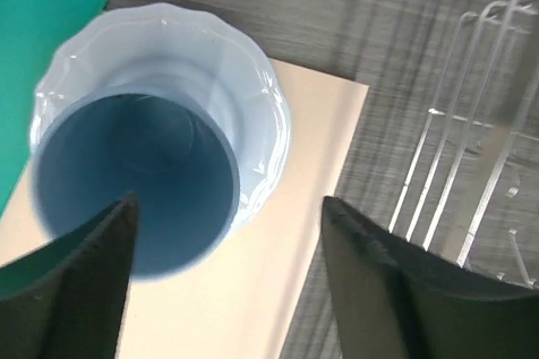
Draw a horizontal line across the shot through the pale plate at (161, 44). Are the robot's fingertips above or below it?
below

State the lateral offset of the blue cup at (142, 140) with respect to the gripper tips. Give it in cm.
left: 5.8

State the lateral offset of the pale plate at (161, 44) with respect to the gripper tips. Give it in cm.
left: 4.2

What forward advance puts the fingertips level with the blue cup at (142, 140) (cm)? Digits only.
9.6

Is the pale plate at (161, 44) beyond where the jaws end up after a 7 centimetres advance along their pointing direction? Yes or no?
yes

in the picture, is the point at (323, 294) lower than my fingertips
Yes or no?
yes

